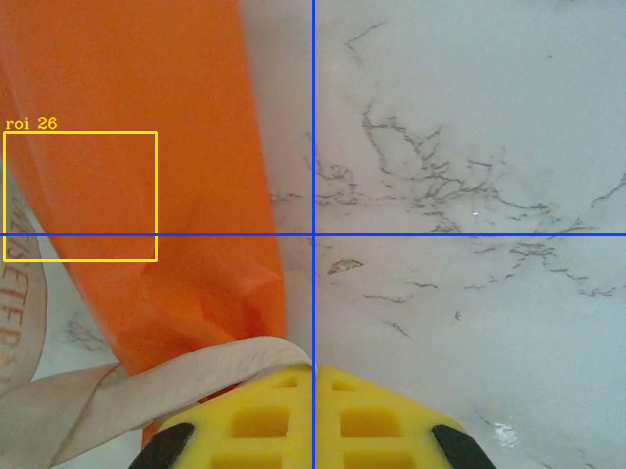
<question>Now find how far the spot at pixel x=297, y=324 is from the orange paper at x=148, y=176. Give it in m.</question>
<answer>around 0.088 metres</answer>
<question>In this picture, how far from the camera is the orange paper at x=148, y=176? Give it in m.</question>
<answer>around 0.118 metres</answer>
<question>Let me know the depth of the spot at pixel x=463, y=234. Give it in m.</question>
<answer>around 0.147 metres</answer>
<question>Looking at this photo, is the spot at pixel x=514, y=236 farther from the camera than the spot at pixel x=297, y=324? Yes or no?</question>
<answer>no</answer>
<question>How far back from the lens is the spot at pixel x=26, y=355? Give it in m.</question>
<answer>around 0.124 metres</answer>
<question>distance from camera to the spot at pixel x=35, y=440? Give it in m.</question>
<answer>around 0.116 metres</answer>
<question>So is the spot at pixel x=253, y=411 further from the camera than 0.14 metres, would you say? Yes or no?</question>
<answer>no</answer>
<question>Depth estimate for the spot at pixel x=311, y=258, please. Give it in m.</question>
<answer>around 0.162 metres</answer>
